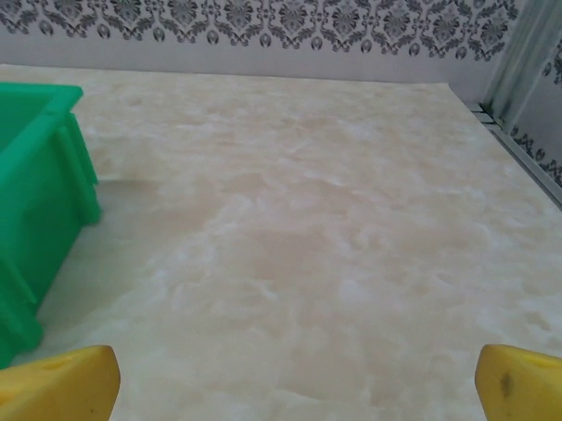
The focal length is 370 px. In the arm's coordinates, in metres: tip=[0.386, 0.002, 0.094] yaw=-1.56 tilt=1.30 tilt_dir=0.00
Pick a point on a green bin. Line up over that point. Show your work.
Green bin: at (37, 185)
Going straight down, the gripper lands: below the image
Gap right in the image ≈ -0.128 m
Gap up in the image ≈ 0.101 m
Image right, in the arm's axes = (cos(yaw), sin(yaw)) = (cos(-1.56), sin(-1.56)) = (0.011, -1.000)
Image up, in the arm's axes = (-sin(yaw), cos(yaw)) = (1.000, 0.011)
Move = gap right · image right + gap up · image up = -0.128 · (0.011, -1.000) + 0.101 · (1.000, 0.011) = (0.100, 0.129) m
Goal = tip + move = (0.386, 0.002) + (0.100, 0.129) = (0.486, 0.131) m
Length of the move = √(0.100² + 0.129²) = 0.163 m
Lined up before moving (within 0.02 m)? 0.163 ≥ 0.02, so no
